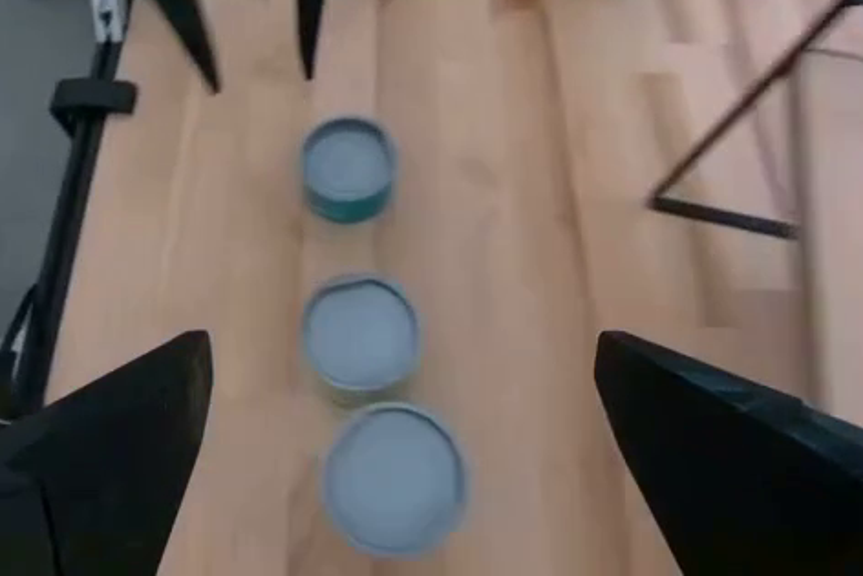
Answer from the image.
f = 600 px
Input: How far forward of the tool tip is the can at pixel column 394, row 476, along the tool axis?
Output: 4.5 inches
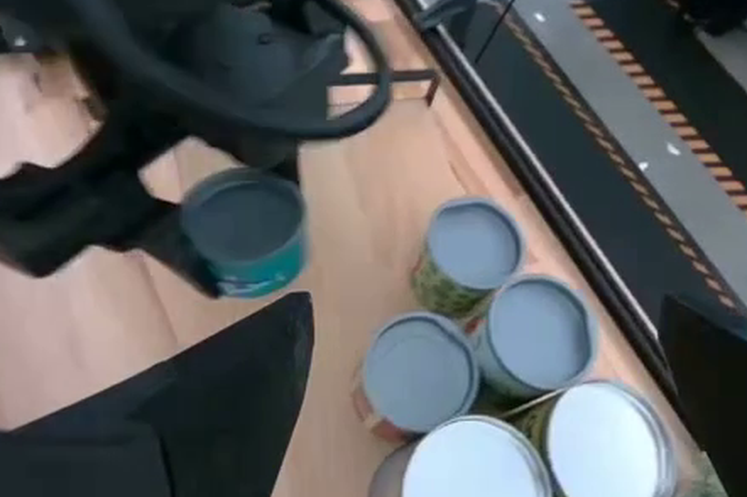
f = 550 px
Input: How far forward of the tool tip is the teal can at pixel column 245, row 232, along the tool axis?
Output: 6.4 inches
